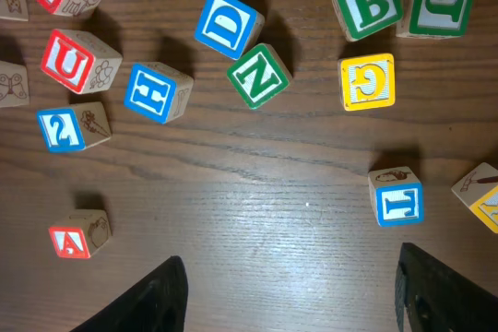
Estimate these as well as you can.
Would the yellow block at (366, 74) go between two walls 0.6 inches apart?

No.

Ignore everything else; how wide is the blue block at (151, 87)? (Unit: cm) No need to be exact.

About 3 centimeters.

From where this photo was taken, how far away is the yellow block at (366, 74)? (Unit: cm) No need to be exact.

17 centimeters or so.

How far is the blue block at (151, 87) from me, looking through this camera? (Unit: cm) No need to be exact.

I'd say 19 centimeters.

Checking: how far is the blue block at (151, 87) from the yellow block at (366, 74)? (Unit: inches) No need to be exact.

5 inches or so.

